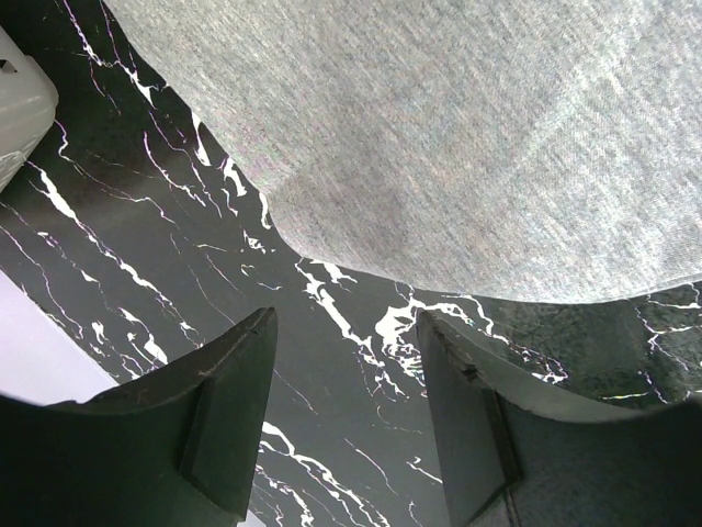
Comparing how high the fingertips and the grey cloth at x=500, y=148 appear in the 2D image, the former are lower.
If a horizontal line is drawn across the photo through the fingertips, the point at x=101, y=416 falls below it.
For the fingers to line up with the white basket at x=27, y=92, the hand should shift 132 millimetres left.
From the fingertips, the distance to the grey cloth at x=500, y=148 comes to 78 millimetres.
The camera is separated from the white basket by 173 millimetres.
